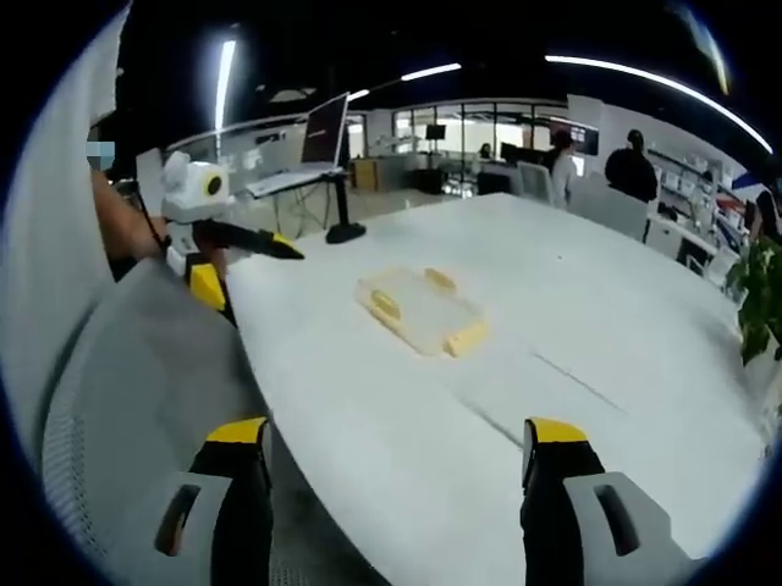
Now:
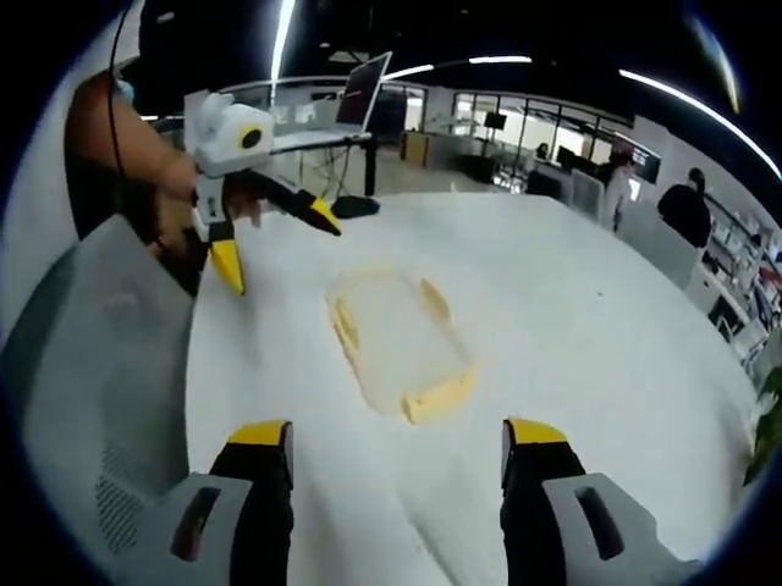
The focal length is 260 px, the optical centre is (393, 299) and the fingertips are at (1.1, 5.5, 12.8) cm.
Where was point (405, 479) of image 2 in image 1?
[458, 387]
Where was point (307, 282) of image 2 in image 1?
[335, 291]
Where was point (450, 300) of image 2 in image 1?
[454, 279]
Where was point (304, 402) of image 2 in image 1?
[368, 362]
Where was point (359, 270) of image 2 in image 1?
[374, 274]
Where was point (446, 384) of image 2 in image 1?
[471, 329]
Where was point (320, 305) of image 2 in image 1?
[351, 302]
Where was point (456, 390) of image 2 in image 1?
[479, 331]
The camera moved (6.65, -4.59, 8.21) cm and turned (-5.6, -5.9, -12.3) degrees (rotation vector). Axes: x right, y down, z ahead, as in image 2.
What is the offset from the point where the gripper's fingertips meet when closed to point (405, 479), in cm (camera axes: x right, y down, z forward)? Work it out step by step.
Match in image 1: (458, 387)
Lens distortion: too large to triangulate
Depth by eye: about 14.9 cm
Right of the camera: about 0.8 cm
Down from the camera: about 12.5 cm
From the fingertips = (right, down, depth) - fingertips = (0.8, 12.5, 14.9) - (1.1, 5.5, 12.8) = (-0.3, 7.0, 2.1) cm
Would the fingertips close on that exact spot? no
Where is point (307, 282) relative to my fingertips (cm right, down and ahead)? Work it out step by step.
Match in image 1: (335, 291)
Lens distortion: small
With the camera's turn undone = (335, 291) rotated by (5.6, 5.9, 12.3) degrees = (368, 257)
Disparity in x = 368 - 307 = 61 px
Pixels from centre = 368 - 393 = -25 px
Depth = (focal length * move right - pixels from centre * move ahead) / disparity = (260 * 6.65 - (-25) * 8.21) / 61 = (1729 - (-205.25)) / 61 = 1934.25 / 61 = 31.7 cm
Right of the camera: about -11.0 cm
Down from the camera: about -2.2 cm
From the fingertips = (right, down, depth) - fingertips = (-11.0, -2.2, 31.7) - (1.1, 5.5, 12.8) = (-12.1, -7.7, 18.9) cm
Would the fingertips close on that exact spot? no
